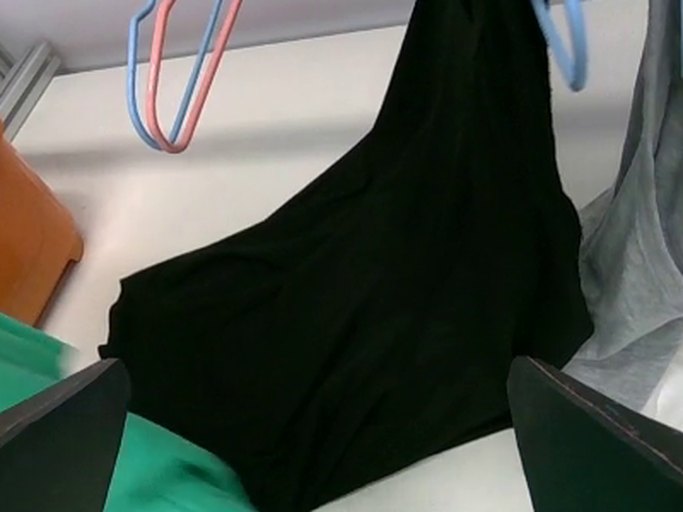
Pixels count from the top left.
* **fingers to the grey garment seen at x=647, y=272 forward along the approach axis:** 0.14 m
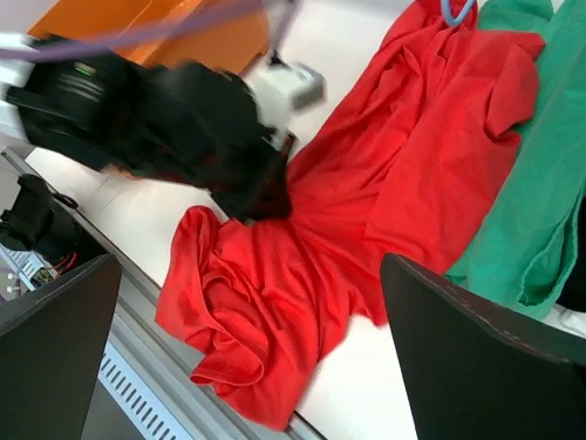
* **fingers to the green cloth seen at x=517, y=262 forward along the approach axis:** 0.11 m
